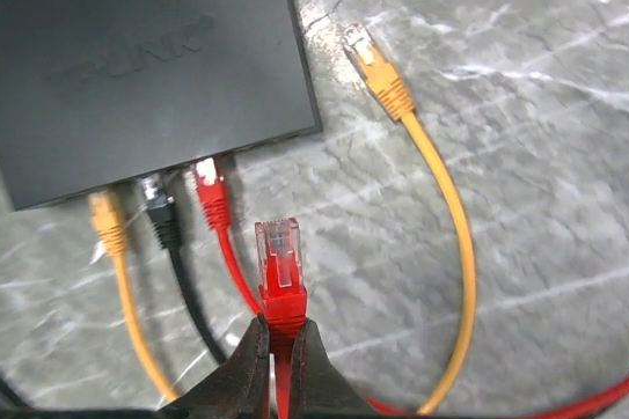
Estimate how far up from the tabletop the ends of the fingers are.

The drop is 8.9 centimeters.

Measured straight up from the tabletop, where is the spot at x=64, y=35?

Its height is 2.6 centimeters.

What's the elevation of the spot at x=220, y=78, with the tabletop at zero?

It's 2.5 centimeters up.

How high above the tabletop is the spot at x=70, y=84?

It's 2.5 centimeters up.

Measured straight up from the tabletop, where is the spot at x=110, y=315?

It's 0.0 centimeters up.

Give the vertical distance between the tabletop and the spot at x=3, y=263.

Its height is 0.0 centimeters.

